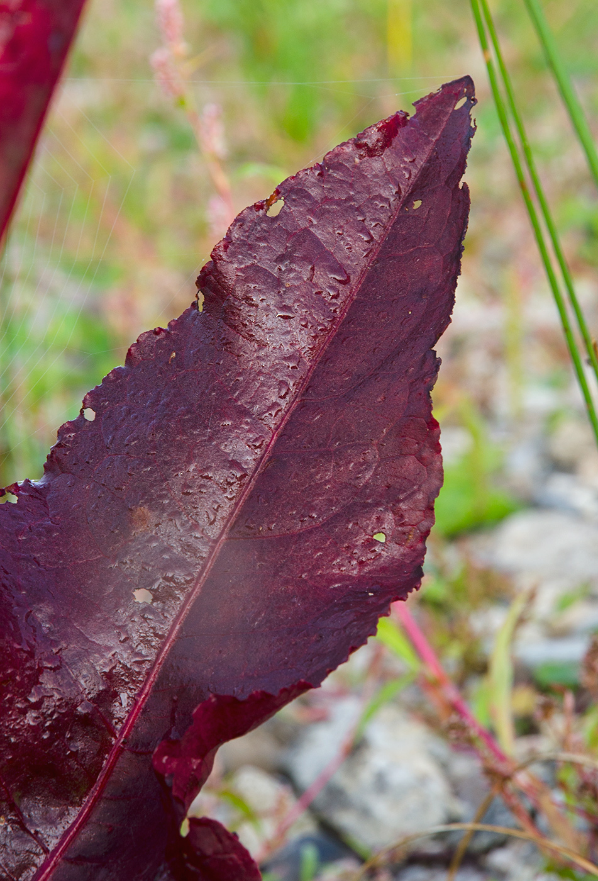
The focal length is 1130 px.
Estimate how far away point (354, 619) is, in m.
0.207
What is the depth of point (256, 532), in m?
0.212
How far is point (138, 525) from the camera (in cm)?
21.2
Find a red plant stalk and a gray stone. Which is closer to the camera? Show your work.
Red plant stalk: pixel (488, 740), depth ≈ 32.0 cm
Gray stone: pixel (374, 775), depth ≈ 39.3 cm
Compare the depths: 32.0 < 39.3
Closer to the camera: red plant stalk
